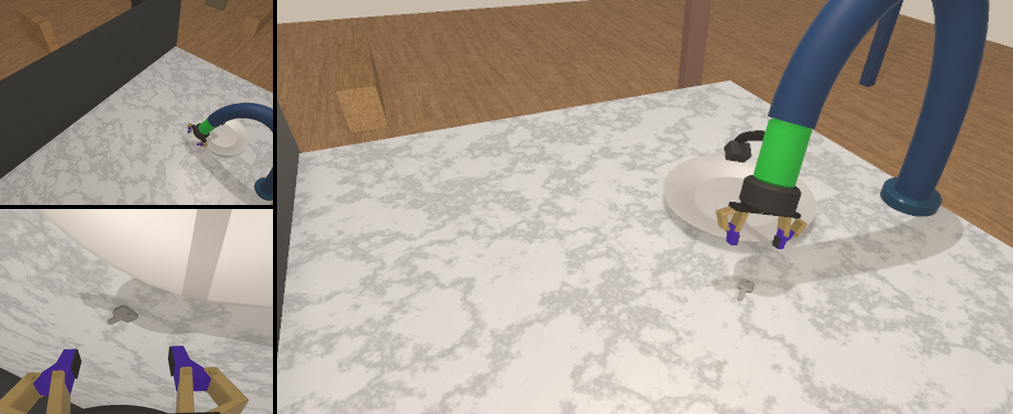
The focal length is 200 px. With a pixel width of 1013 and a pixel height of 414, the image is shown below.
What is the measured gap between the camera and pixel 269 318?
14.2cm

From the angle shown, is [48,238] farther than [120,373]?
No

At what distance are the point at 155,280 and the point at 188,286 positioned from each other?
19mm

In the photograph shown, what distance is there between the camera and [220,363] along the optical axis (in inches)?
8.68

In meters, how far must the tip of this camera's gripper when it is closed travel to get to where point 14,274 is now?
0.12

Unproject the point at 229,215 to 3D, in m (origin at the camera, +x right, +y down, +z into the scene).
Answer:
(0.041, -0.042, 0.086)

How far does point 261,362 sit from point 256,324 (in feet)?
0.22

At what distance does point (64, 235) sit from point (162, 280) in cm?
7.0

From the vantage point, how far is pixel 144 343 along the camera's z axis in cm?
22.6

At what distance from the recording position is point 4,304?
0.23 m

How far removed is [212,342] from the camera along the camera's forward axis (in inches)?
7.41

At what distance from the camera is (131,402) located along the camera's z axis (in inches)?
21.51

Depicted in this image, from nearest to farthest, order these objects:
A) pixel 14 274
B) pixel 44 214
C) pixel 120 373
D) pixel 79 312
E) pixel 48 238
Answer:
pixel 44 214, pixel 48 238, pixel 14 274, pixel 79 312, pixel 120 373

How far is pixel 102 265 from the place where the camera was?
0.14 meters

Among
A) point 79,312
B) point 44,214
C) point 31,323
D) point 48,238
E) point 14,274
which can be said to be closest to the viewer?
point 44,214

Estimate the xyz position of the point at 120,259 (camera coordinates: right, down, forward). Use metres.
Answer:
(-0.008, -0.028, 0.106)

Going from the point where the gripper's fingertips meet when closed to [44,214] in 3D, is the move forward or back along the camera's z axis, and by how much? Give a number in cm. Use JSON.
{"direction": "back", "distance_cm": 4.1}

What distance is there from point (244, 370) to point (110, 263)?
19.6cm

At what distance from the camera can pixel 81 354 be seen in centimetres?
31.4

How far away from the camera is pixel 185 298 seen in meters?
0.15

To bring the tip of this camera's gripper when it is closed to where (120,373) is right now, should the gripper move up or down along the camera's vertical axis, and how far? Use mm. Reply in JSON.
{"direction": "down", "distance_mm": 78}

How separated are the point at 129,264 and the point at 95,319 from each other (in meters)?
0.11

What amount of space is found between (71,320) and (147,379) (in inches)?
7.20

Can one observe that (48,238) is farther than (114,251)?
Yes

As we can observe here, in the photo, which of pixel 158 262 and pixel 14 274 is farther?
pixel 14 274

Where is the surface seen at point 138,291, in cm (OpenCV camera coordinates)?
(0.2, -1.5, 15.4)

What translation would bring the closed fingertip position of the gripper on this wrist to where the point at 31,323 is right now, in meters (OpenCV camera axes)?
(-0.130, -0.013, 0.124)
